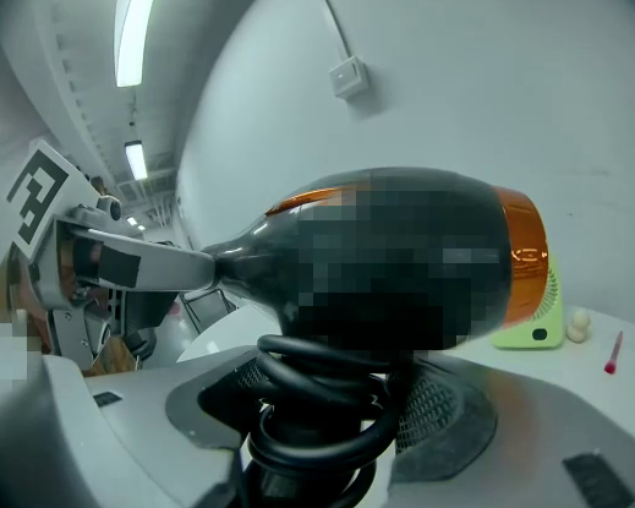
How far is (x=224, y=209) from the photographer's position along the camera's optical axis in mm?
1327

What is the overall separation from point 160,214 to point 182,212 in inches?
50.67

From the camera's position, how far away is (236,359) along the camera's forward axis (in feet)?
0.265

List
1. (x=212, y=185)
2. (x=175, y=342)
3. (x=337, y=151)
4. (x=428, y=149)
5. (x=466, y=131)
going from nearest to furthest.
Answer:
(x=466, y=131) → (x=428, y=149) → (x=337, y=151) → (x=212, y=185) → (x=175, y=342)

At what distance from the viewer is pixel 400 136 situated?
368 mm

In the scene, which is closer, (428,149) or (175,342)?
(428,149)

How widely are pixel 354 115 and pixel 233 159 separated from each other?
32.82 inches

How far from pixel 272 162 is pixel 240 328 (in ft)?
2.130

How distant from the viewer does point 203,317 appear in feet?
7.314

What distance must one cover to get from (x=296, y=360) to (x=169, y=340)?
3029mm

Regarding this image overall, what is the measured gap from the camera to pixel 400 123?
35.4 centimetres

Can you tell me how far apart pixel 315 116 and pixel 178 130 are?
8.343 ft

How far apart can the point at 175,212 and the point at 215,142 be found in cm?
378.0

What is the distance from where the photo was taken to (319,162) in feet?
1.841

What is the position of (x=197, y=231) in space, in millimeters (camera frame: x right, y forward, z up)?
(-1765, 2473, 331)

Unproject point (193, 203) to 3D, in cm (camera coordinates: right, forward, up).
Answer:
(-158.7, 211.1, 64.8)

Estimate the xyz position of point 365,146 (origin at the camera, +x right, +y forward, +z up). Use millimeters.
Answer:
(122, 438, 284)

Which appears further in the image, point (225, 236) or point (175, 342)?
point (175, 342)

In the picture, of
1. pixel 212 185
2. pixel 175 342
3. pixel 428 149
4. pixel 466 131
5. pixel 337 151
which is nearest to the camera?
pixel 466 131

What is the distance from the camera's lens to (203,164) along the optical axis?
1397mm

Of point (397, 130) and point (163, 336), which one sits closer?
point (397, 130)

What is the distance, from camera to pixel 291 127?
0.588 metres

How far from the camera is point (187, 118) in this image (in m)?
1.424
